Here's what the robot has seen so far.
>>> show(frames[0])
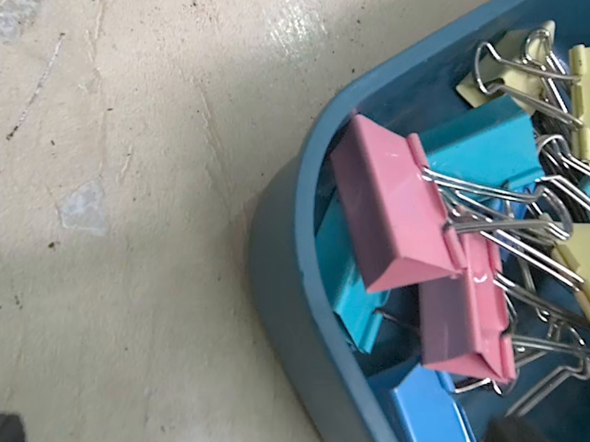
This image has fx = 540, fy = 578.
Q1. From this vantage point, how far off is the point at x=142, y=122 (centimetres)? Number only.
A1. 18.0

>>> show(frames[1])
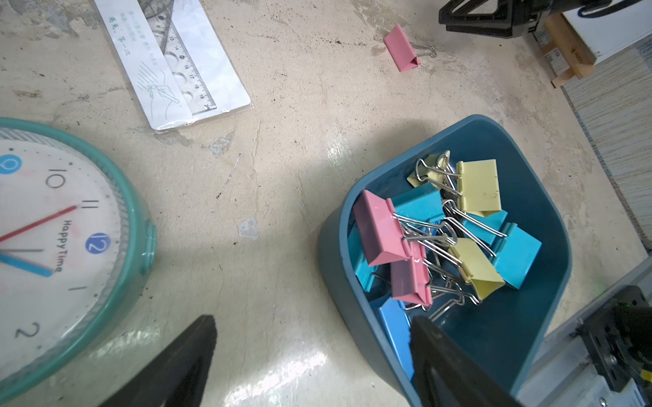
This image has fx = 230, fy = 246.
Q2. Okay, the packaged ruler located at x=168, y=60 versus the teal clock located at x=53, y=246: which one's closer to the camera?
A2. teal clock

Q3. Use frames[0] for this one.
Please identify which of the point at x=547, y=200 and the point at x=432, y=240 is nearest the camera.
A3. point at x=432, y=240

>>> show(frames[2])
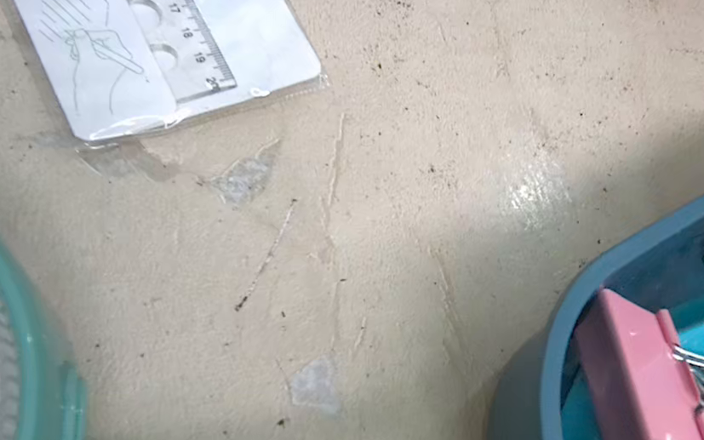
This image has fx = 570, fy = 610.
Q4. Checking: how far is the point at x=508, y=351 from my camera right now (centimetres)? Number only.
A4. 18.8

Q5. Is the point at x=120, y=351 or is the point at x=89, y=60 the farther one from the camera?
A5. point at x=89, y=60

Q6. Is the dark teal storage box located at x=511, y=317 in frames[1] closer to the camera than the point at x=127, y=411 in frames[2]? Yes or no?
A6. No

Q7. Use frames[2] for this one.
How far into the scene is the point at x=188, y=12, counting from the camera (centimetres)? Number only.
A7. 21.3

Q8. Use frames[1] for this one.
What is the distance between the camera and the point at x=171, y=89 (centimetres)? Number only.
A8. 17.1

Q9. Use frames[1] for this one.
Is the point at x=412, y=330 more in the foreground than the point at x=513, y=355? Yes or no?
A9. Yes

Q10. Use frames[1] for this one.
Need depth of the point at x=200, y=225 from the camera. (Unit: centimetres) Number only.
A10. 15.9

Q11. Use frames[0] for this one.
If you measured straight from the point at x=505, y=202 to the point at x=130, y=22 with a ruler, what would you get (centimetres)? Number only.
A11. 15.4

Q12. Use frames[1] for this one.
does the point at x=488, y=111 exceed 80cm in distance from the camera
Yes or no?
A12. No

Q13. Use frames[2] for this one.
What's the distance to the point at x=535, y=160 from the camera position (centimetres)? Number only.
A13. 22.1

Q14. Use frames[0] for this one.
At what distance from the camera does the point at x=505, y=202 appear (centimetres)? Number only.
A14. 21.2

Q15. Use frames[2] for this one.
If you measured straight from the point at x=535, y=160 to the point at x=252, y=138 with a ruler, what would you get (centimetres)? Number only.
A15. 10.3

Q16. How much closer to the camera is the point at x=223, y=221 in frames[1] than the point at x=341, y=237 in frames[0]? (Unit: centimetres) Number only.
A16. 3.4

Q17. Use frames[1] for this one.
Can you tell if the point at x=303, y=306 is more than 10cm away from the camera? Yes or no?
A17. Yes

